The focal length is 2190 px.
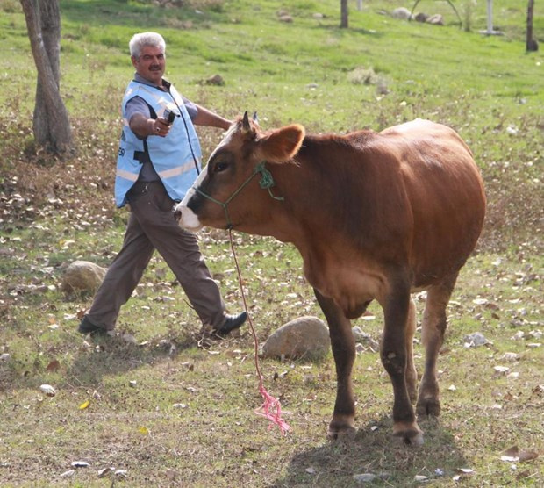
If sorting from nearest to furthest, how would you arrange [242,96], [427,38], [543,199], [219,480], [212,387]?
[219,480]
[212,387]
[543,199]
[242,96]
[427,38]

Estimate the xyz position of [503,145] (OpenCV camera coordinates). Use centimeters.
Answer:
(382, -163, 3619)

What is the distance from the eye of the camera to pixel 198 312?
64.1 feet

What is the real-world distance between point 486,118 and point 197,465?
2742 cm

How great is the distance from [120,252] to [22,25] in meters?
32.2

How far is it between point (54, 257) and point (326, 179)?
1137cm

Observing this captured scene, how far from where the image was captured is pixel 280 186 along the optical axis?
46.0ft

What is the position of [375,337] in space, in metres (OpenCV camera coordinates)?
(0.94, 0.85, 19.91)

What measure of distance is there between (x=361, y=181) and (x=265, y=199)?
2.12 feet

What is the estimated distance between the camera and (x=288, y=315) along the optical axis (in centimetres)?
2120

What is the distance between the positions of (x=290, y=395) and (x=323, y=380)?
0.83 m

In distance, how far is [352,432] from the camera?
1460cm

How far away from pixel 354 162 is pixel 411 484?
7.77ft

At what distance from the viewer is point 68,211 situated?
2828cm

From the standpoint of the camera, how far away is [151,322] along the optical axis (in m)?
20.8

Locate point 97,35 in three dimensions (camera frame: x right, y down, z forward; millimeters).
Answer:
(-4027, -4819, 50625)

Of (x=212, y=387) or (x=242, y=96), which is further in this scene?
(x=242, y=96)

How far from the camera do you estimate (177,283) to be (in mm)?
23609

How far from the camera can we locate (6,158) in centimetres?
3080

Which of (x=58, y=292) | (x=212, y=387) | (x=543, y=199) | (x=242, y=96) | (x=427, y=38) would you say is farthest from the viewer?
(x=427, y=38)

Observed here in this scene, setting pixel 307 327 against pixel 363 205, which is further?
pixel 307 327

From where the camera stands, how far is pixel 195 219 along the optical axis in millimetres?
14367

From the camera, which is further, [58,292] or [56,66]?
[56,66]
